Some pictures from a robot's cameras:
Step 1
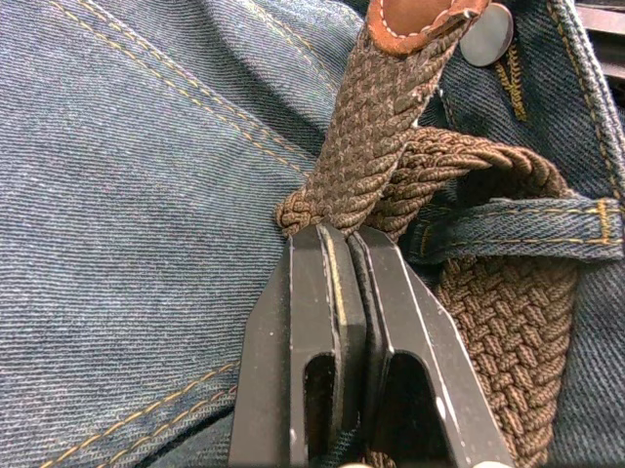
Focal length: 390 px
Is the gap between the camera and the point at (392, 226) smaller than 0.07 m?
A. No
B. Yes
A

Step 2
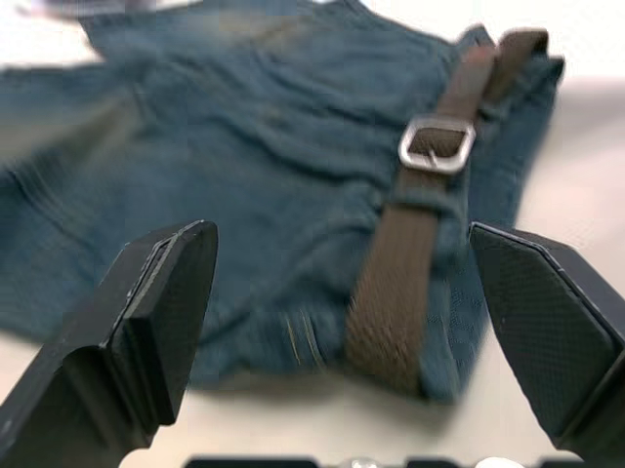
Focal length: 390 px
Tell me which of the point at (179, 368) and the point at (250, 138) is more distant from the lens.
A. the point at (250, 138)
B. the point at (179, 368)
A

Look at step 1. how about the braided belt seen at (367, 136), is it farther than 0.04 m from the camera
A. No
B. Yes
B

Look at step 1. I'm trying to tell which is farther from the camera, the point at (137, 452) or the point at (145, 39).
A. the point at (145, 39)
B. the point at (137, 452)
A

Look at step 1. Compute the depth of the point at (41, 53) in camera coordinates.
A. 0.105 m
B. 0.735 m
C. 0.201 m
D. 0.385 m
A

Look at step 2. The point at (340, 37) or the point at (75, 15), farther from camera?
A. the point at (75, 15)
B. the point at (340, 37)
A

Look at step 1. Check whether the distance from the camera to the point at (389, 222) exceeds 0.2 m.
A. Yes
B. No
B

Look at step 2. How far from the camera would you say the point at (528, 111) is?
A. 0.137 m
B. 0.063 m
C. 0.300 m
C

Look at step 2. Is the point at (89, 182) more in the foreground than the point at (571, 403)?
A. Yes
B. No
B

